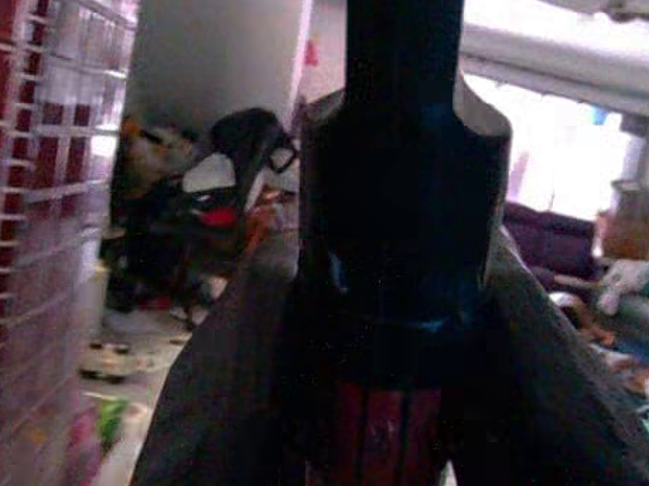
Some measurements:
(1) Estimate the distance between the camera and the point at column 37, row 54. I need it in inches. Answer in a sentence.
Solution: In camera coordinates, the point at column 37, row 54 has a depth of 15.2 inches.
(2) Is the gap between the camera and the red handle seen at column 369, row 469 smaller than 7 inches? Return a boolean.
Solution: True
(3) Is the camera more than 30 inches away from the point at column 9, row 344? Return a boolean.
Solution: False
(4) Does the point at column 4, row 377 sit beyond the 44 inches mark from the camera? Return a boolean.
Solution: False
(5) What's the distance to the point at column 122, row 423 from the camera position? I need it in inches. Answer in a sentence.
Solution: Relative to the camera, the point at column 122, row 423 sits at a depth of 41.8 inches.
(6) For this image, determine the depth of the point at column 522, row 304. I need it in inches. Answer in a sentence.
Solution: The photo places the point at column 522, row 304 at a depth of 2.6 inches.
